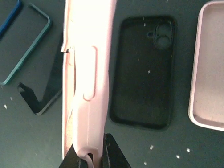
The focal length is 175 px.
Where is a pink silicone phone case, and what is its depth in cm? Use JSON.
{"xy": [89, 55], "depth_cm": 5.5}
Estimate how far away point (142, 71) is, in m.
0.233
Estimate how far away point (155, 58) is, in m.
0.229
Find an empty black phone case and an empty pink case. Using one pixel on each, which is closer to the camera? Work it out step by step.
Empty black phone case: pixel (144, 71), depth ~ 23.2 cm
Empty pink case: pixel (215, 64), depth ~ 20.1 cm
Compare the depths: 20.1 < 23.2
Closer: empty pink case
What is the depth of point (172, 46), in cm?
22.4
